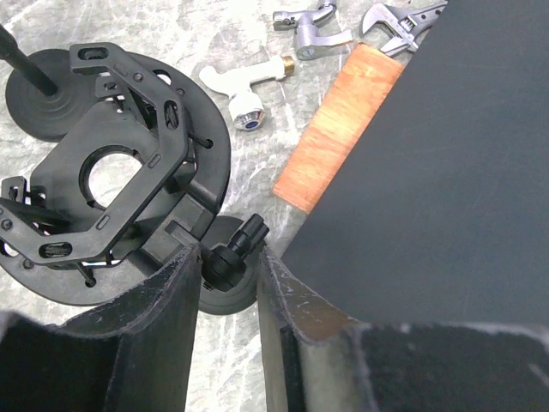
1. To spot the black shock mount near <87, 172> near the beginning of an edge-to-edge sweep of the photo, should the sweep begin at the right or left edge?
Left.
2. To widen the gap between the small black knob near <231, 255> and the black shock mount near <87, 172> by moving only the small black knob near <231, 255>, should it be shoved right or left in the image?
Right.
